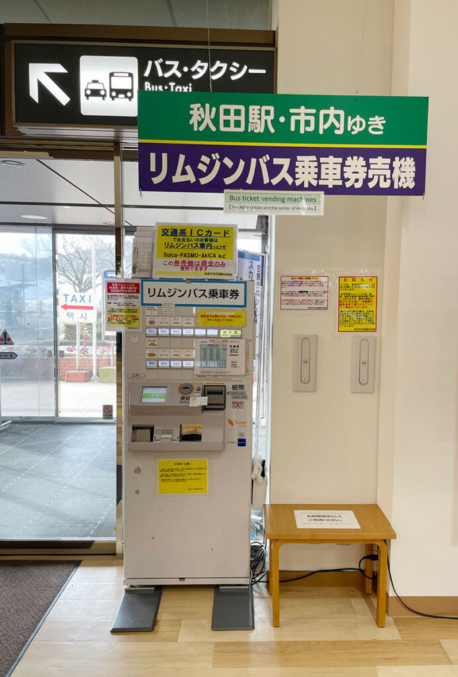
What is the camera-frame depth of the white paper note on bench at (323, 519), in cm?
231.6
